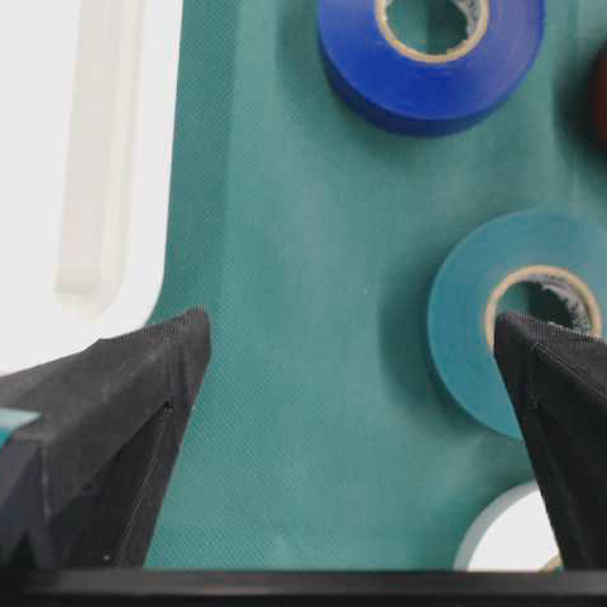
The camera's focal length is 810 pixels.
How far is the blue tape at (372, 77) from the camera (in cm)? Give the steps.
Actual size ≈ 6.7 cm
Opposite edges: (325, 67), (531, 67)
Size in the image = 531 − 325 = 206 px
Depth = focal length × actual size / size in the image = 810 × 6.7 / 206 = 26.3 cm
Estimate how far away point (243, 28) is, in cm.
27.7
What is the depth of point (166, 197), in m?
0.23
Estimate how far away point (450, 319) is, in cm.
25.1
